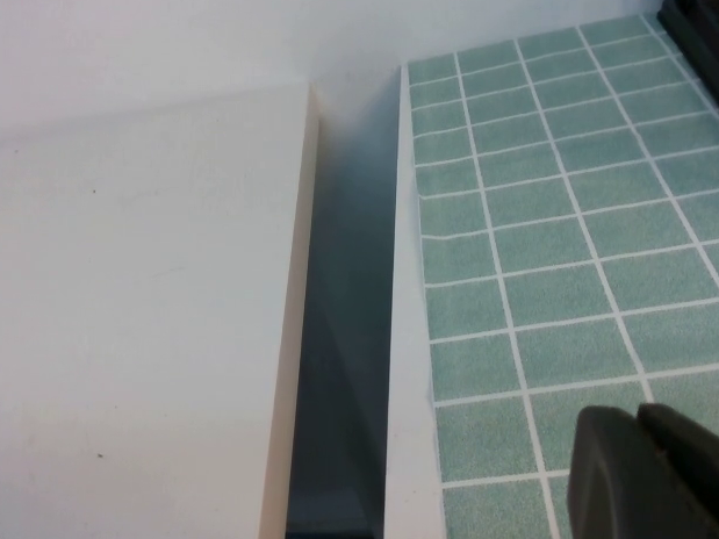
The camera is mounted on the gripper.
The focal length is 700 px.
In the depth comparison of the point at 484,141 and the point at 49,478, the closer one is the point at 49,478.
From where the picture was taken, the point at 279,424 is about 0.37 metres away.
Of the point at 674,237 and the point at 155,523, the one in front from the camera's view is the point at 155,523.
